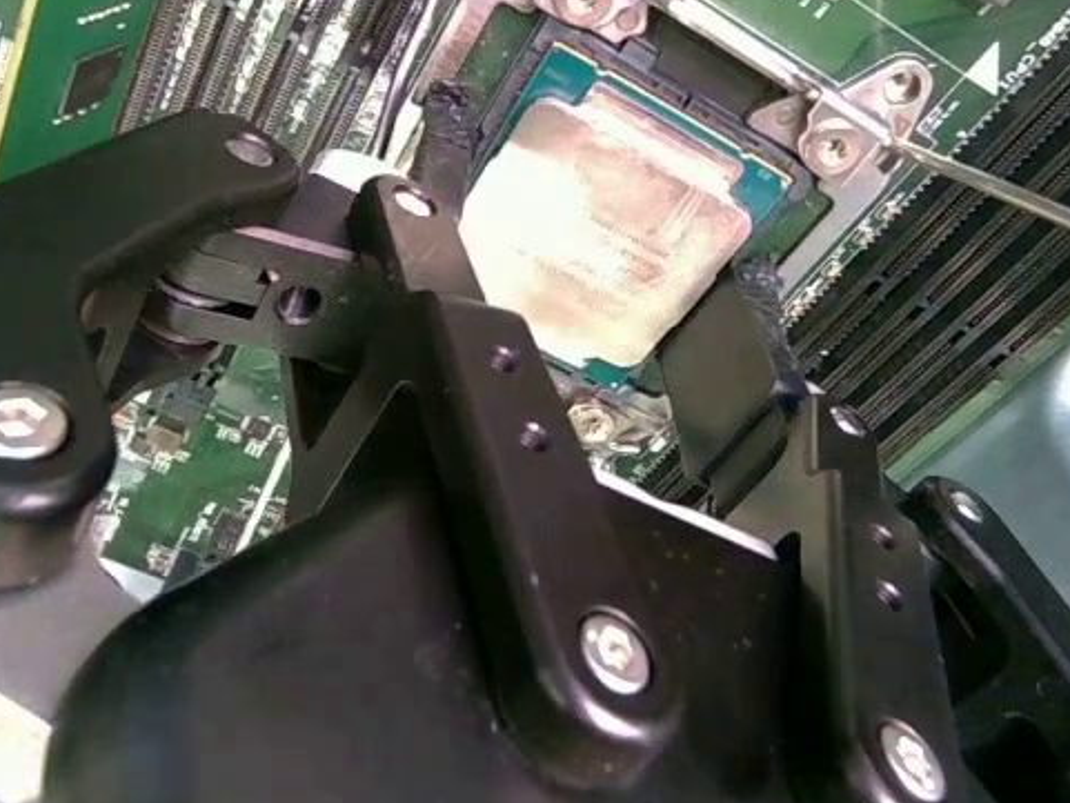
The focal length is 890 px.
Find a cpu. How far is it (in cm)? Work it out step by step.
Location: (599, 236)
Edge pixels: (491, 156), (706, 286)
Size in the image = sqrt((706 - 491)^2 + (286 - 156)^2) = 251 px
True size: about 4.2 cm
Distance = focal length * true size / size in the image = 890 * 4.2 / 251 = 14.9 cm
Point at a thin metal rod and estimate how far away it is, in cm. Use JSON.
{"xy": [1059, 214], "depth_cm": 10.6}
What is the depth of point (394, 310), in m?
0.095
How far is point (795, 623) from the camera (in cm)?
8.3
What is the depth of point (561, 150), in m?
0.138
